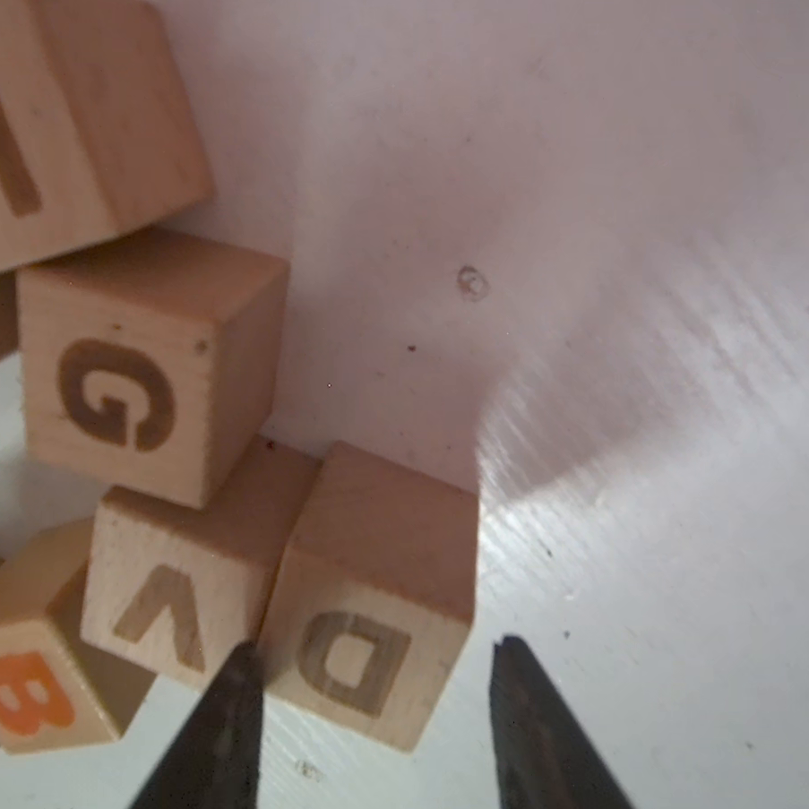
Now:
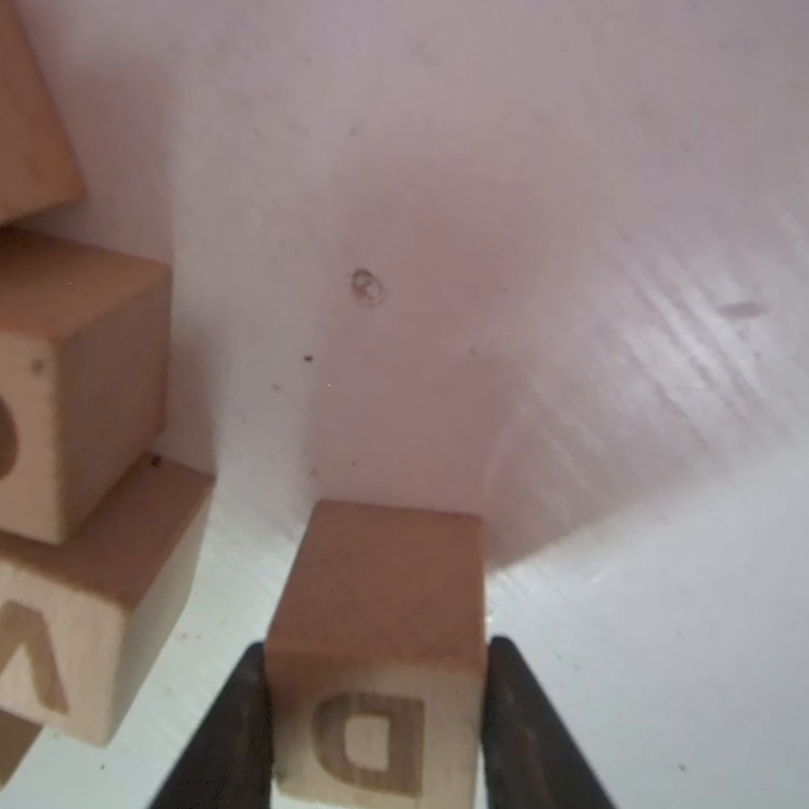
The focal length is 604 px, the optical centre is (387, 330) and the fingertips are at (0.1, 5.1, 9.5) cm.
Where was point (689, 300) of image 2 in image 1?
[778, 299]
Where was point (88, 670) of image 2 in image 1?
[226, 632]
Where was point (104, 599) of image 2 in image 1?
[249, 565]
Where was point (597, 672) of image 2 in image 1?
[672, 651]
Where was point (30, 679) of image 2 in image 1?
[172, 638]
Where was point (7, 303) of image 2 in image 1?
[167, 290]
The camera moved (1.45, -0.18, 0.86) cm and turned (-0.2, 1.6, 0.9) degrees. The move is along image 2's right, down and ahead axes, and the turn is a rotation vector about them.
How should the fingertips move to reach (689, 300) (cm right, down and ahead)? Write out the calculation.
Match in image 1: (778, 299)
Lens distortion: small
With the camera's turn undone = (778, 299) rotated by (0.2, -1.6, -0.9) degrees = (754, 292)
Shift in x = 754 - 689 = 65 px
Pixels from centre = 754 - 387 = 367 px
Depth = (focal length × move right - pixels from centre × move ahead) / shift = (604 × 1.45 - 367 × 0.86) / 65 = (875.8 - 315.62) / 65 = 560.18 / 65 = 8.6 cm
Right of the camera = (x - centre x) × depth / focal length = (689 - 387) × 8.6 / 604 = 4.3 cm
Down from the camera = (y - centre y) × depth / focal length = (300 - 330) × 8.6 / 604 = -0.4 cm
From the fingertips = (right, down, depth) - fingertips = (4.3, -0.4, 8.6) - (0.1, 5.1, 9.5) = (4.2, -5.5, -0.9) cm
Between the fingers? no
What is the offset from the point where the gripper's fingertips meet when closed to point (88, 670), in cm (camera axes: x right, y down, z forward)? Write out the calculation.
Match in image 1: (226, 632)
Lens distortion: small
With the camera's turn undone = (226, 632) rotated by (0.2, -1.6, -0.9) degrees = (213, 634)
Shift in x = 213 - 88 = 125 px
Pixels from centre = 213 - 387 = -174 px
Depth = (focal length × move right - pixels from centre × move ahead) / shift = (604 × 1.45 - (-174) × 0.86) / 125 = (875.8 - (-149.64)) / 125 = 1025.44 / 125 = 8.2 cm
Right of the camera ≈ -4.1 cm
Down from the camera ≈ 4.3 cm
From the fingertips = (right, down, depth) - fingertips = (-4.1, 4.3, 8.2) - (0.1, 5.1, 9.5) = (-4.2, -0.8, -1.3) cm
Between the fingers? maybe
